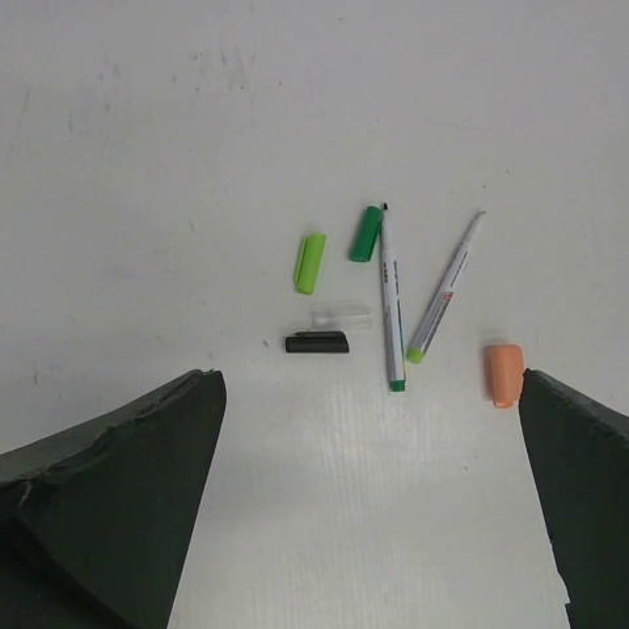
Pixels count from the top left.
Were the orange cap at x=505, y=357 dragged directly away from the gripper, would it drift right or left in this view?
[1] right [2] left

1

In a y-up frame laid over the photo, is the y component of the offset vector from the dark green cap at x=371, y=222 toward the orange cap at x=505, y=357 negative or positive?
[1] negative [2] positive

1

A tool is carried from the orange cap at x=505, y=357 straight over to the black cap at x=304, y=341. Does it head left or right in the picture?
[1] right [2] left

2

